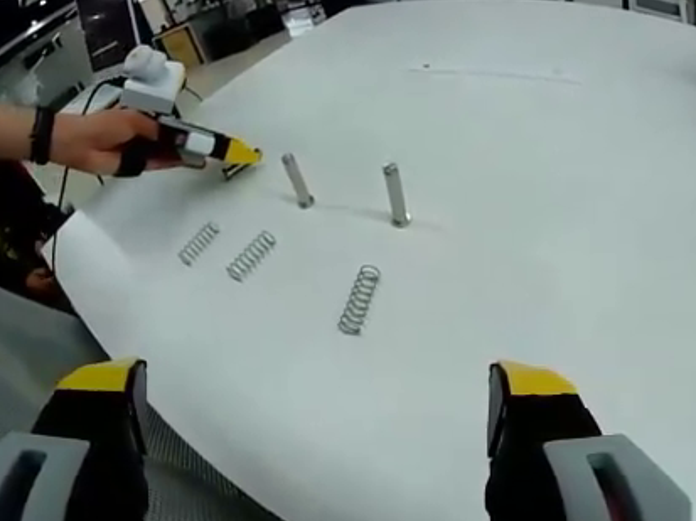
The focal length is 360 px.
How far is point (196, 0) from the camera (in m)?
4.547
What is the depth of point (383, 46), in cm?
68.0
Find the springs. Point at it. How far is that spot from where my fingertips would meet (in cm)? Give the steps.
Where the fingertips would meet: pixel (321, 376), depth: about 12.5 cm
Springs: pixel (251, 255), depth: about 33.2 cm
Forward = object depth - fingertip depth = 33.2 - 12.5 = 20.7 cm
Right of the fingertips: about -6.0 cm
Down from the fingertips: about -2.2 cm
Distance = sqrt(forward^2 + right^2 + down^2) = sqrt(20.7^2 + (-6.0)^2 + (-2.2)^2) = 21.7 cm
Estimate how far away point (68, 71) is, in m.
4.435
